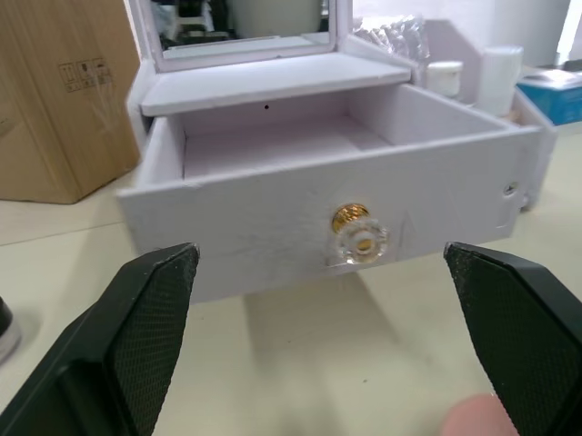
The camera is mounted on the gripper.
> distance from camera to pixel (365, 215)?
About 5.1 in.
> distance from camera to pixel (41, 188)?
About 14.5 in.
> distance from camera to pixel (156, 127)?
About 7.1 in.
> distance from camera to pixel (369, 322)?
About 7.7 in.
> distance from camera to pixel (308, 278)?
About 5.7 in.
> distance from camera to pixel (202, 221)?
About 4.8 in.
